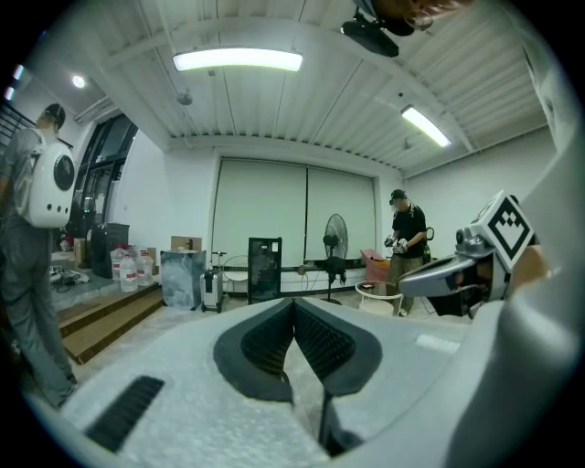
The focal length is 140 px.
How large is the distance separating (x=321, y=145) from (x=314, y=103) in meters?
1.096

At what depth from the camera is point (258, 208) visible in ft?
8.421

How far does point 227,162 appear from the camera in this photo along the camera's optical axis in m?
2.477

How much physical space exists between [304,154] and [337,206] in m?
1.300

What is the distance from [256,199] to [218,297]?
5.919ft

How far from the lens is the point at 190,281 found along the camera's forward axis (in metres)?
1.555

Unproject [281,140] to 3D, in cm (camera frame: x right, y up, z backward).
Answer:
(-20.1, 179.2, -246.8)

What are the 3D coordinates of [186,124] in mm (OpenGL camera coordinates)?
(-1900, 1903, -1756)

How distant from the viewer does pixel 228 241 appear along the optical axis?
2.407m

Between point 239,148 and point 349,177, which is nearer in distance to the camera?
point 239,148

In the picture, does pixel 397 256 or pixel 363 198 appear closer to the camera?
pixel 397 256

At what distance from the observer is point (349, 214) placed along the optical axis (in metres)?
2.959

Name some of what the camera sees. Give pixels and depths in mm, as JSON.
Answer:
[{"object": "person", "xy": [408, 246], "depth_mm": 1244}]

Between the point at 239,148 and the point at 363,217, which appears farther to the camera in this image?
the point at 363,217

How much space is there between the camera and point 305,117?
186.8cm

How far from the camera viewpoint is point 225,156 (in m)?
2.455

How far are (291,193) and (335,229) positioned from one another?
1205mm

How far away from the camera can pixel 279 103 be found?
160.0cm
